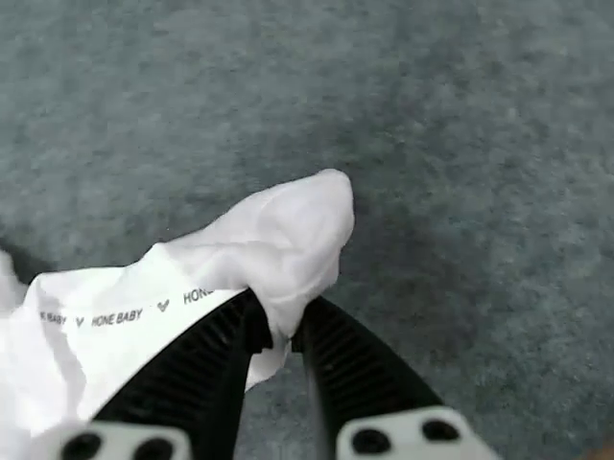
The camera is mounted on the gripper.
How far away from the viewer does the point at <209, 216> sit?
25.8 centimetres
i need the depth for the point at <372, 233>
25.2 centimetres
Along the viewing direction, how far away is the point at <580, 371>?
23.7 centimetres
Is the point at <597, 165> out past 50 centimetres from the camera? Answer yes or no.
no
